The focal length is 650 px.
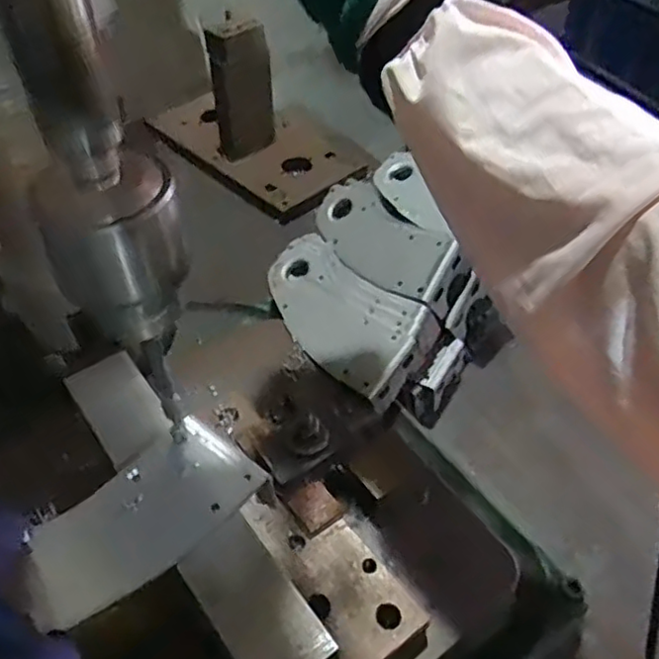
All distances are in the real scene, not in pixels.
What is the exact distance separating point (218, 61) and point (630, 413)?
2.175 ft

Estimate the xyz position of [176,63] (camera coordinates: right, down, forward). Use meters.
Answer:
(-0.254, -0.442, 1.088)

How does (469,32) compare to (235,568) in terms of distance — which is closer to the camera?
(469,32)

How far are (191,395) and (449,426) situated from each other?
0.229 m

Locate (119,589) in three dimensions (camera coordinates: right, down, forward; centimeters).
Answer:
(-9.7, 11.9, 29.9)

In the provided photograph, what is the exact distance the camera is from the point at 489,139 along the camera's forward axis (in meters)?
0.255

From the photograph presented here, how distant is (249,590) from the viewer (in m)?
0.298

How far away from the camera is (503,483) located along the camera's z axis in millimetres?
553

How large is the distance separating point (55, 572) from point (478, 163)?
26.0cm

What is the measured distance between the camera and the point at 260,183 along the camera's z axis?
814 millimetres

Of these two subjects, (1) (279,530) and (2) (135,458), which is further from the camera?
(1) (279,530)

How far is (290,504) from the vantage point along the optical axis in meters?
0.429

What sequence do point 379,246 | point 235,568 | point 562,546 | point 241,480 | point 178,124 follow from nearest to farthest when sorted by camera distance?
point 235,568
point 241,480
point 562,546
point 379,246
point 178,124

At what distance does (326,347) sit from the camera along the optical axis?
54.3 centimetres

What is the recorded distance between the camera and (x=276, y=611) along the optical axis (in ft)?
0.964

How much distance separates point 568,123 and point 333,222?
408mm

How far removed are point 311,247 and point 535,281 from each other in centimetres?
36.7

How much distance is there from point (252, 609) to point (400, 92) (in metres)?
0.236

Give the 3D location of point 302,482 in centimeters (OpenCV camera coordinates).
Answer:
(-1.8, 10.2, 43.2)

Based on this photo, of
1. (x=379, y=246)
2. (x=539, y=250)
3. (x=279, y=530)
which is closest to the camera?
(x=539, y=250)

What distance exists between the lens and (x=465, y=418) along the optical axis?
0.581m

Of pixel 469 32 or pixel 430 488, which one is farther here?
pixel 430 488

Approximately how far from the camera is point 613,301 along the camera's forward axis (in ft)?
0.786
